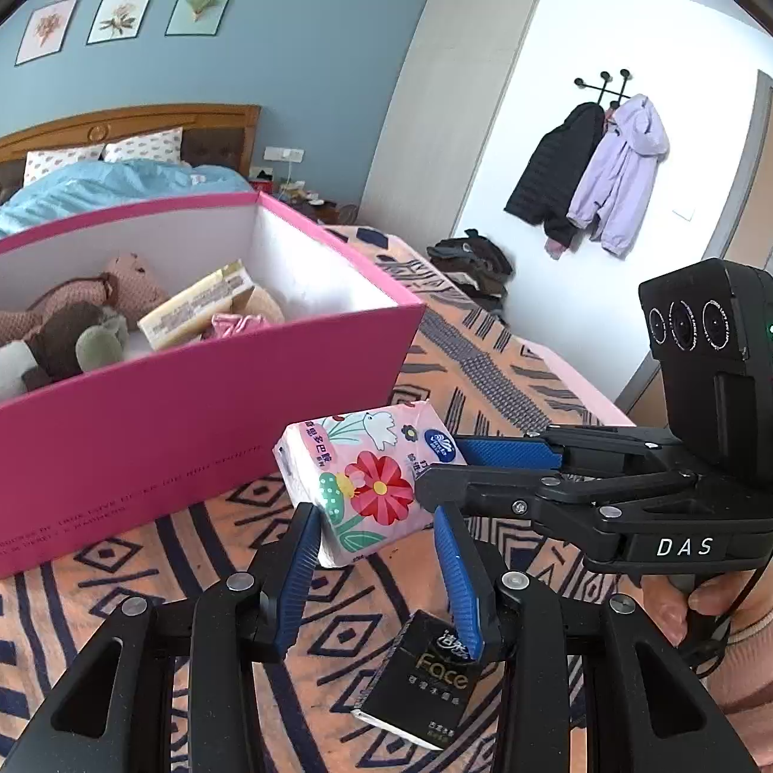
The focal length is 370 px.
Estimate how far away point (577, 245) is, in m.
1.247
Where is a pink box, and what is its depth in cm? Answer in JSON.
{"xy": [81, 460], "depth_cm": 11.2}
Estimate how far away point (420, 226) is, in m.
1.892
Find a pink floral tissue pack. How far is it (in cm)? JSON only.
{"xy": [355, 465], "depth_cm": 13.0}
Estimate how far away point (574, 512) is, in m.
0.099
